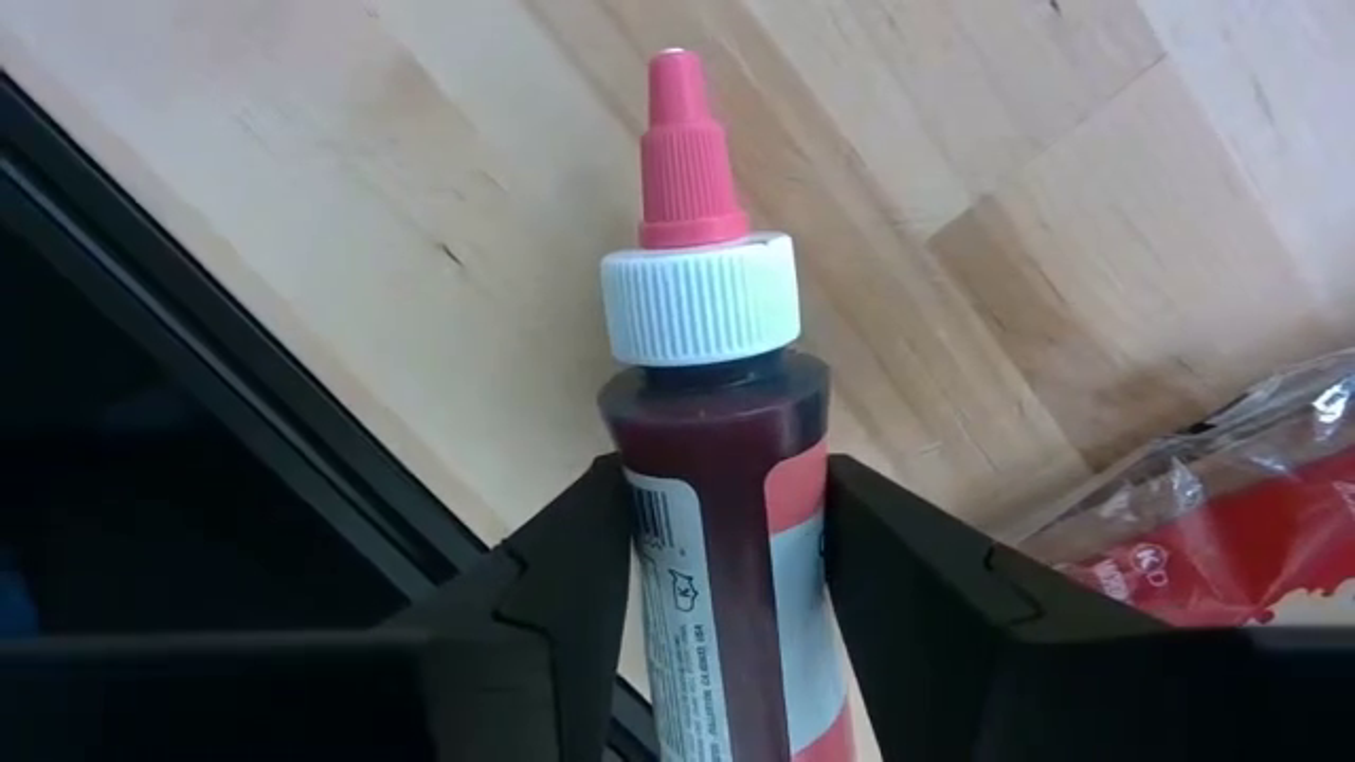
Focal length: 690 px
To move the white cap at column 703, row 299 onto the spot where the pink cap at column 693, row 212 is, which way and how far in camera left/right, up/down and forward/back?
0.1 centimetres to the left / 1.1 centimetres up / 0.2 centimetres forward.
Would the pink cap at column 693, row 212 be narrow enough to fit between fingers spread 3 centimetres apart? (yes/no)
Yes.
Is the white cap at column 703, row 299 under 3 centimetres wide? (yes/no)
Yes.
